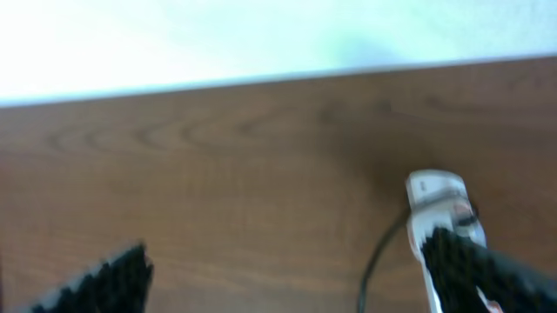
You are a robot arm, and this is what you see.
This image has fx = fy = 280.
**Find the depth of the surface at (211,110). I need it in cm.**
51.0 centimeters

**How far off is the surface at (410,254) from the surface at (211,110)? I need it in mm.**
384 millimeters

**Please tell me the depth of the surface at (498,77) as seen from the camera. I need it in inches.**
17.5 inches

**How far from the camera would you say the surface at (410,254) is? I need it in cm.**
34.5 centimeters

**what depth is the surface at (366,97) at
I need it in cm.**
46.8 centimeters

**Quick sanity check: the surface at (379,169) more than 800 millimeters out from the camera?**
No

